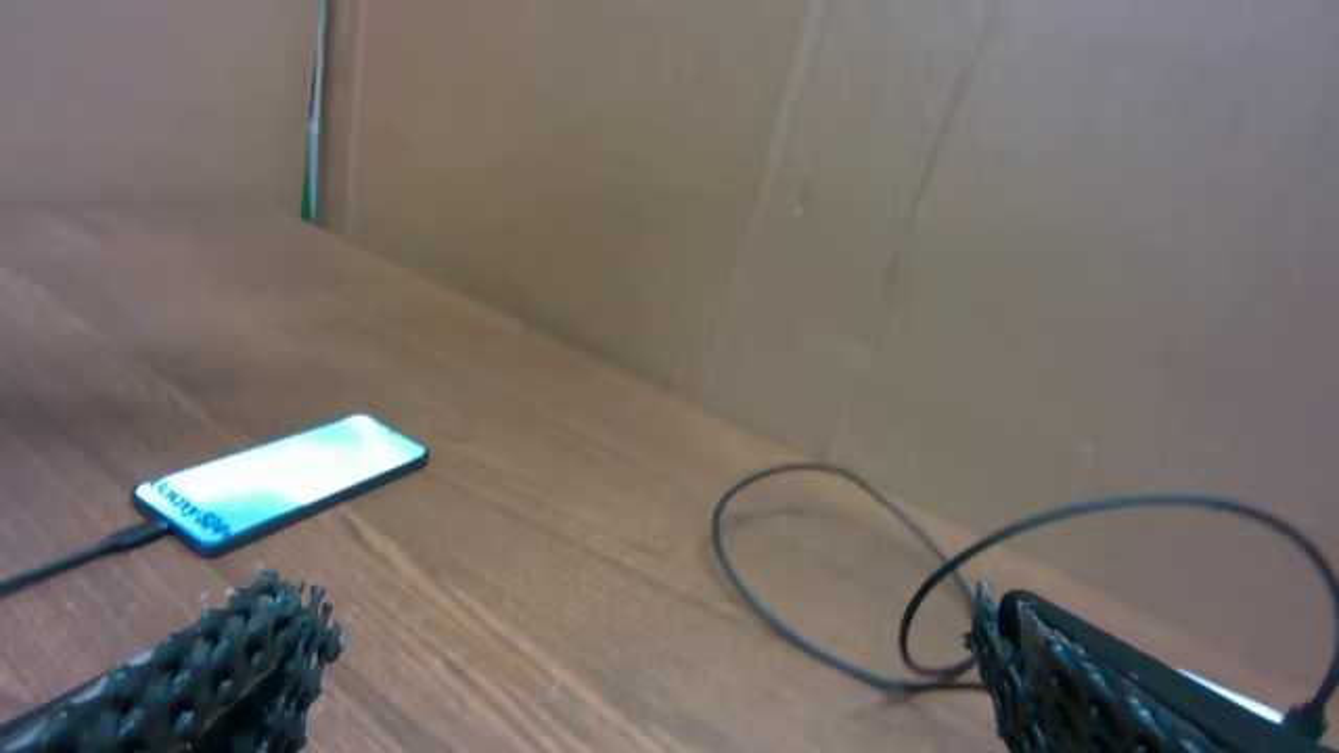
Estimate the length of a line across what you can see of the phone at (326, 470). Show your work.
Real size ≈ 15.4 cm
Edges: (169, 522), (416, 442)
Apparent size = sqrt((416 - 169)^2 + (522 - 442)^2) = 260 px
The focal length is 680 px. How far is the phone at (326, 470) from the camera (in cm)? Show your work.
Depth = focal length * real size / apparent size = 680 * 15.4 / 260 = 40.3 cm
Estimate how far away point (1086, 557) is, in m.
0.56
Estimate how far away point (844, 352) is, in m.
0.63
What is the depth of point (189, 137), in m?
0.90
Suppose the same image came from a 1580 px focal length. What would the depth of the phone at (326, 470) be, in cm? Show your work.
Depth = focal length * real size / apparent size = 1580 * 15.4 / 260 = 93.6 cm
